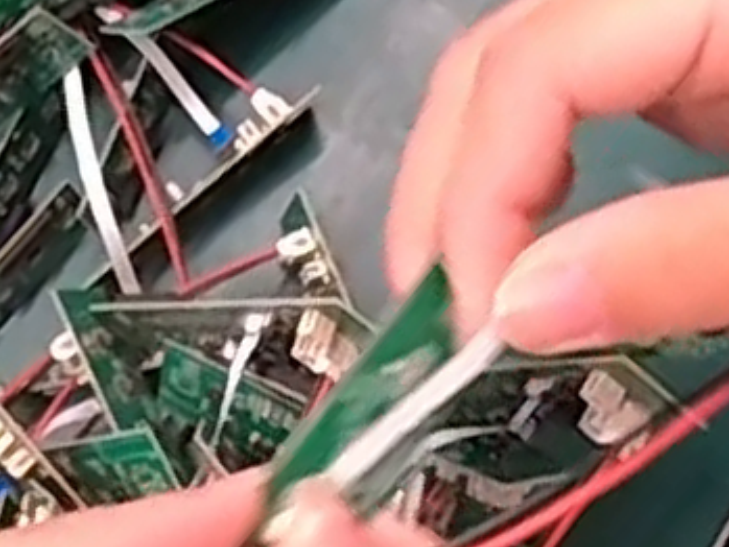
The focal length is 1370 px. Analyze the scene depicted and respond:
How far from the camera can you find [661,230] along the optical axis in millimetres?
183

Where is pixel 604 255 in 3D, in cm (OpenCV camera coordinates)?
(3.1, -0.2, 18.5)

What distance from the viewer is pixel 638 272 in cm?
18.3

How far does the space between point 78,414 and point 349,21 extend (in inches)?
5.33

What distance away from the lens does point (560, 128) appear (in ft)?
0.63

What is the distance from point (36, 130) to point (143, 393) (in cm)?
8.1

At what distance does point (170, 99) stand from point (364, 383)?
17.9 centimetres

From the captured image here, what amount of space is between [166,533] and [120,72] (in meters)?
0.20

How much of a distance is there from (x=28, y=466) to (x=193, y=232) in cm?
10.0

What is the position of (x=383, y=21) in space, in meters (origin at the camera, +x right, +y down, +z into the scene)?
(0.005, -0.069, 0.382)

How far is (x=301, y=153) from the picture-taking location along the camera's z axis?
1.236ft

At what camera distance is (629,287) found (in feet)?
0.60

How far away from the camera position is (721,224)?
0.595 feet

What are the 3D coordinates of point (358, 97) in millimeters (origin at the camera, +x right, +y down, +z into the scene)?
(-2, -48, 378)

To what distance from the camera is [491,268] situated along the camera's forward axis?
196mm

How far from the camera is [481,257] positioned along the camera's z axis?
7.73 inches

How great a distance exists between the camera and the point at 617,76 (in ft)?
0.62
